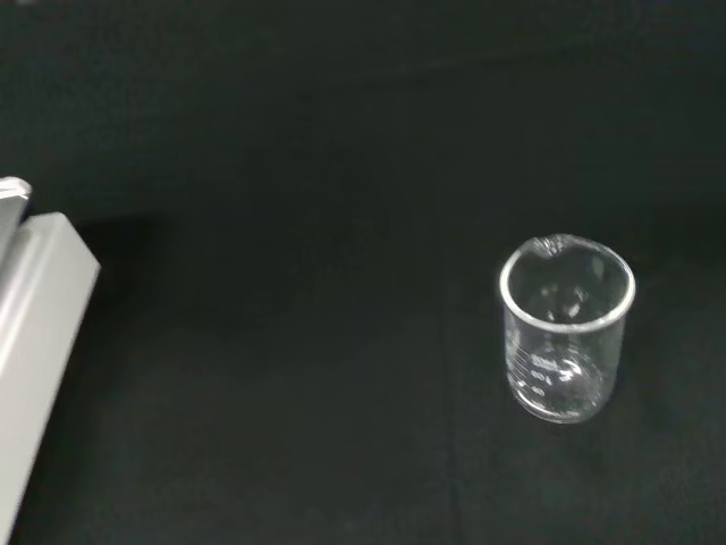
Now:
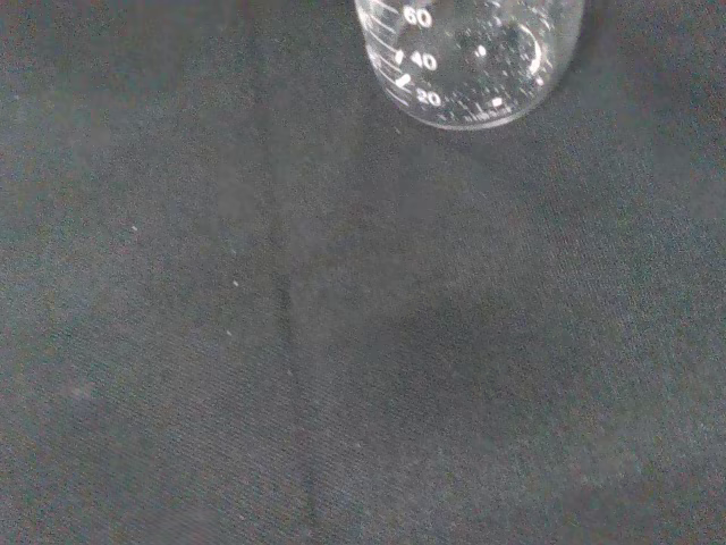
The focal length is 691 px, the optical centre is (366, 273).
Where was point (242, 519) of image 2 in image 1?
out of view
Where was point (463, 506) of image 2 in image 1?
out of view
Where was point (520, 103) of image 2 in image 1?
[584, 414]
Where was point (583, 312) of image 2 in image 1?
[611, 529]
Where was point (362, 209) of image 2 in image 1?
[499, 455]
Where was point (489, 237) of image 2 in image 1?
[565, 482]
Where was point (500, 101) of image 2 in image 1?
[575, 412]
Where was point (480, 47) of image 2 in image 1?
[567, 387]
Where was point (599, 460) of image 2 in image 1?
out of view
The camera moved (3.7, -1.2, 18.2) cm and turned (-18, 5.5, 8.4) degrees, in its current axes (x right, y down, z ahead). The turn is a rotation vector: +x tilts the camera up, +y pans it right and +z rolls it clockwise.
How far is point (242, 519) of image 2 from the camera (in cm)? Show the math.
In image 1: out of view, so can't triangulate
Depth ≈ 15.0 cm
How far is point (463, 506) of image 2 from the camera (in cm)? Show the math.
In image 1: out of view, so can't triangulate
Depth ≈ 14.4 cm
